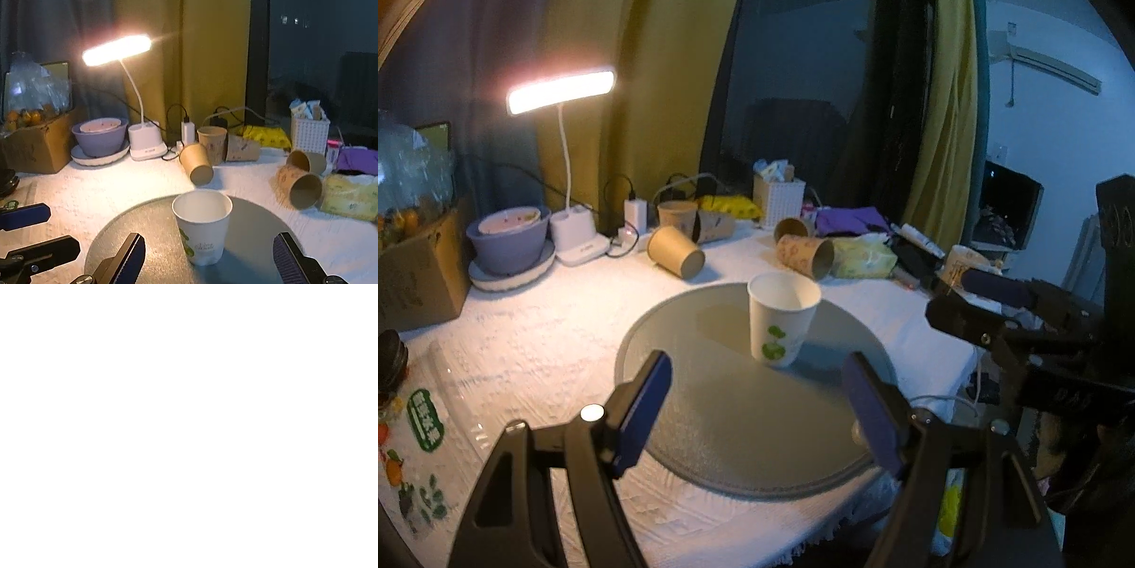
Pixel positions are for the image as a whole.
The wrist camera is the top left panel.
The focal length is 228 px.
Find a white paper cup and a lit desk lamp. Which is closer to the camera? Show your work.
White paper cup: at (203, 231), depth ≈ 25.0 cm
Lit desk lamp: at (116, 50), depth ≈ 39.7 cm
Compare the depths: 25.0 < 39.7
Closer to the camera: white paper cup
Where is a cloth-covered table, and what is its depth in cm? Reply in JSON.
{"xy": [94, 192], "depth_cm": 44.1}
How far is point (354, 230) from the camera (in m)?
0.332
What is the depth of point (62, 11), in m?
0.443
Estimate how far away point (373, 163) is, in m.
0.485
